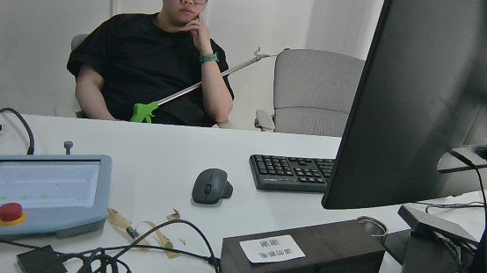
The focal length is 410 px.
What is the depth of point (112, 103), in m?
1.37
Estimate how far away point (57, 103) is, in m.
2.15
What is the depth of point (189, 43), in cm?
146.6
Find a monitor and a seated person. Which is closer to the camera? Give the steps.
Monitor: pixel (439, 88), depth: about 51.6 cm
Seated person: pixel (150, 62), depth: about 140.7 cm
Depths: 51.6 < 140.7
Closer: monitor
